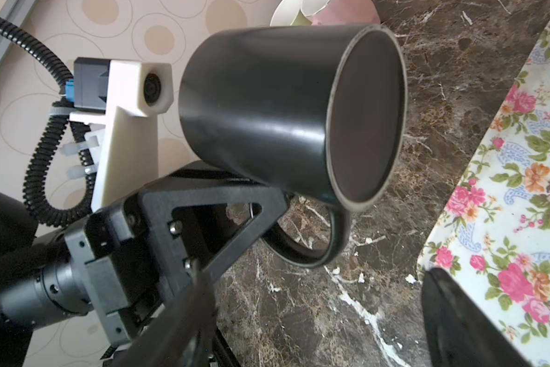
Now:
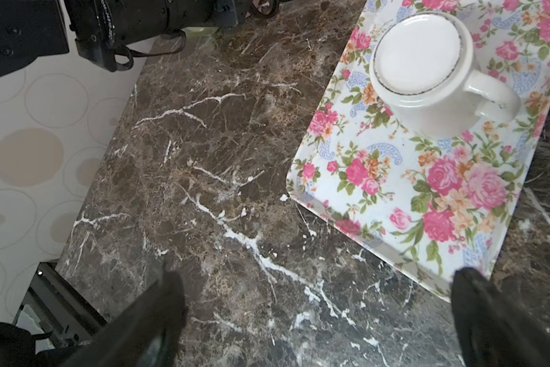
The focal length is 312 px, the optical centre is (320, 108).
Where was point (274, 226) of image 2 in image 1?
[398, 309]
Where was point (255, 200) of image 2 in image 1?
[375, 269]
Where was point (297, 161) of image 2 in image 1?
[431, 244]
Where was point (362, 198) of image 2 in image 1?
[524, 323]
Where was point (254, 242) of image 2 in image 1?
[374, 319]
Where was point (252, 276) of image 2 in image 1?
[372, 360]
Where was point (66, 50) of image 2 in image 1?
moved
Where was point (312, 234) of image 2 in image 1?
hidden
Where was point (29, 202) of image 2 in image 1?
hidden
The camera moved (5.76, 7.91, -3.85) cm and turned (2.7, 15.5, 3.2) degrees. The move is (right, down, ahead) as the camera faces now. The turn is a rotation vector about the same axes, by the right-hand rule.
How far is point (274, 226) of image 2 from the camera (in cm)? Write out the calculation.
Match in image 1: (398, 309)
Lens distortion: small, but non-square pixels can throw off triangulation
Depth ≈ 36.0 cm
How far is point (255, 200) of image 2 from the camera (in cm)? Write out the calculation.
Match in image 1: (375, 269)
Lens distortion: small, but non-square pixels can throw off triangulation
Depth ≈ 38.8 cm
